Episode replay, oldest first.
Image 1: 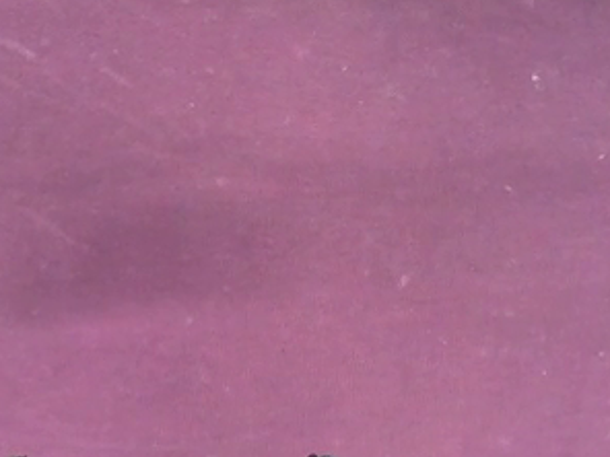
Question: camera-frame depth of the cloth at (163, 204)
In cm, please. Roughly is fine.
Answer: About 21cm.

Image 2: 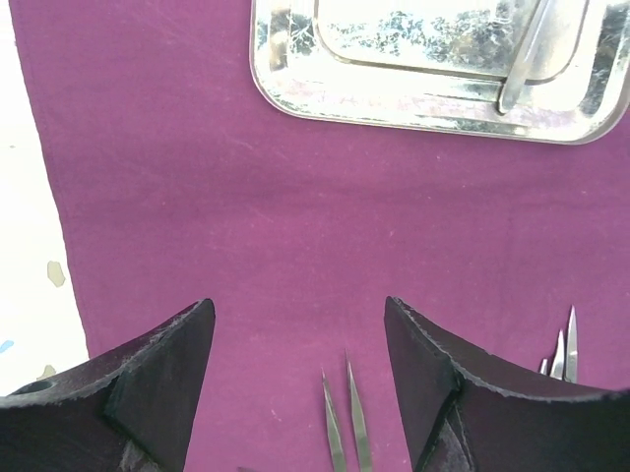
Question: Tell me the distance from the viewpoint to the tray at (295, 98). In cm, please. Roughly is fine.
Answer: Roughly 24cm.

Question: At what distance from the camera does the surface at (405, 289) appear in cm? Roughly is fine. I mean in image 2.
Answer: 28cm from the camera.

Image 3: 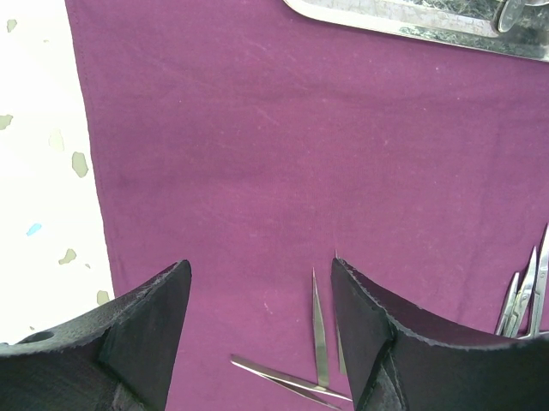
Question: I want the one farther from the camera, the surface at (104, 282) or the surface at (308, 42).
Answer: The surface at (104, 282), by depth.

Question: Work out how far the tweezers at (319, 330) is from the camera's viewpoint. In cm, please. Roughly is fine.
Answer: Around 30cm.

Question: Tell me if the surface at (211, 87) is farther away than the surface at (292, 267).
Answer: nope

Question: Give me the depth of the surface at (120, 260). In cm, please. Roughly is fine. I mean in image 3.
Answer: That's 28cm.

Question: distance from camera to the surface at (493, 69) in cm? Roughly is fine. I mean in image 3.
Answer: Approximately 24cm.

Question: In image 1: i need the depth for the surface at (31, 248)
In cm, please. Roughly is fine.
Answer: Roughly 20cm.

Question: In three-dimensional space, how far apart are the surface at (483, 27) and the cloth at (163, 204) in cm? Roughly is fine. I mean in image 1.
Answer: Approximately 9cm.

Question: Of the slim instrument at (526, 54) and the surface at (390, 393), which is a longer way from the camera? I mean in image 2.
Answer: The surface at (390, 393), by depth.

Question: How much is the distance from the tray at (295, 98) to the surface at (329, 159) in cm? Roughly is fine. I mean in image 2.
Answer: About 4cm apart.

